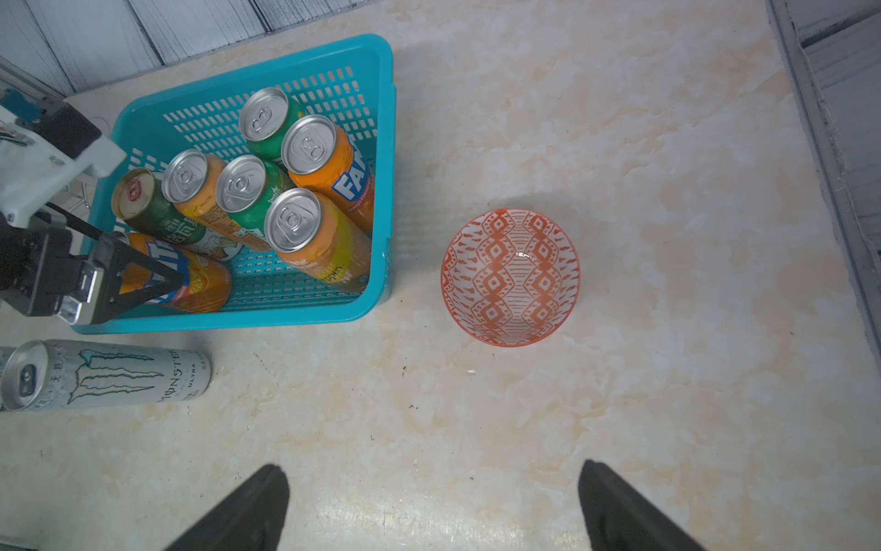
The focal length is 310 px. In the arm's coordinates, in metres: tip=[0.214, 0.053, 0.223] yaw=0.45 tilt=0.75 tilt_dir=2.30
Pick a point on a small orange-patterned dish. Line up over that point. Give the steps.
Small orange-patterned dish: pixel (510, 277)
Spot straight below the gripper: (491, 405)
Gap right in the picture ≈ 0.024 m
Gap up in the picture ≈ 0.113 m
Picture right, in the arm's axes = (cos(yaw), sin(yaw)) = (cos(0.45), sin(0.45)) = (0.900, 0.435)
Picture up, in the arm's axes = (-sin(yaw), cos(yaw)) = (-0.435, 0.900)
Move = gap right * picture right + gap up * picture up = 0.024 * (0.900, 0.435) + 0.113 * (-0.435, 0.900) = (-0.028, 0.112) m
Goal = tip + move = (0.214, 0.053) + (-0.028, 0.112) = (0.186, 0.165) m
Distance to move = sqrt((-0.028)^2 + 0.112^2) = 0.115 m
Lined up already (within 0.02 m)? 0.115 >= 0.02, so no
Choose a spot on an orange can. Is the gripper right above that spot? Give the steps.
Orange can: pixel (200, 281)
Spot straight below the gripper: (491, 405)
Gap right in the picture ≈ -0.313 m
Gap up in the picture ≈ 0.119 m
Picture right, in the arm's axes = (cos(yaw), sin(yaw)) = (cos(0.45), sin(0.45)) = (0.900, 0.435)
Picture up, in the arm's axes = (-sin(yaw), cos(yaw)) = (-0.435, 0.900)
Move = gap right * picture right + gap up * picture up = -0.313 * (0.900, 0.435) + 0.119 * (-0.435, 0.900) = (-0.333, -0.029) m
Goal = tip + move = (0.214, 0.053) + (-0.333, -0.029) = (-0.119, 0.024) m
Distance to move = sqrt((-0.333)^2 + (-0.029)^2) = 0.334 m
Lined up (within 0.02 m)? 0.334 >= 0.02, so no
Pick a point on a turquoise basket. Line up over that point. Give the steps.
Turquoise basket: pixel (388, 166)
Spot straight below the gripper: (491, 405)
Gap right in the picture ≈ -0.068 m
Gap up in the picture ≈ 0.181 m
Picture right, in the arm's axes = (cos(yaw), sin(yaw)) = (cos(0.45), sin(0.45)) = (0.900, 0.435)
Picture up, in the arm's axes = (-sin(yaw), cos(yaw)) = (-0.435, 0.900)
Move = gap right * picture right + gap up * picture up = -0.068 * (0.900, 0.435) + 0.181 * (-0.435, 0.900) = (-0.140, 0.133) m
Goal = tip + move = (0.214, 0.053) + (-0.140, 0.133) = (0.074, 0.186) m
Distance to move = sqrt((-0.140)^2 + 0.133^2) = 0.193 m
Lined up already (within 0.02 m)? 0.193 >= 0.02, so no
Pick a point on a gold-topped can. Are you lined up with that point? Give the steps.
Gold-topped can: pixel (138, 195)
Spot straight below the gripper: (491, 405)
Gap right in the picture ≈ -0.331 m
Gap up in the picture ≈ 0.186 m
Picture right, in the arm's axes = (cos(yaw), sin(yaw)) = (cos(0.45), sin(0.45)) = (0.900, 0.435)
Picture up, in the arm's axes = (-sin(yaw), cos(yaw)) = (-0.435, 0.900)
Move = gap right * picture right + gap up * picture up = -0.331 * (0.900, 0.435) + 0.186 * (-0.435, 0.900) = (-0.379, 0.023) m
Goal = tip + move = (0.214, 0.053) + (-0.379, 0.023) = (-0.165, 0.076) m
Distance to move = sqrt((-0.379)^2 + 0.023^2) = 0.380 m
Lined up (within 0.02 m)? 0.380 >= 0.02, so no
